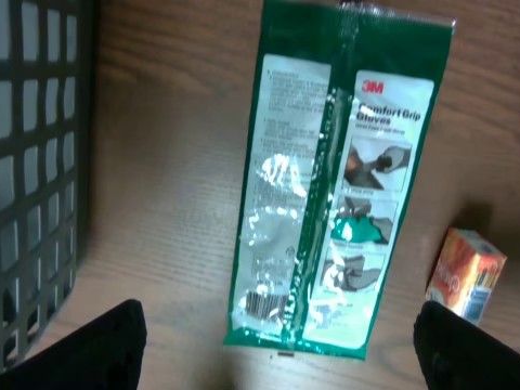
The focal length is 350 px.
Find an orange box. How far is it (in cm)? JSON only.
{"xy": [471, 261], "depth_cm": 26.1}
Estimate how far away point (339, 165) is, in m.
0.28
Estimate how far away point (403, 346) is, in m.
0.35
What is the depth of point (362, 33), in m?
0.25
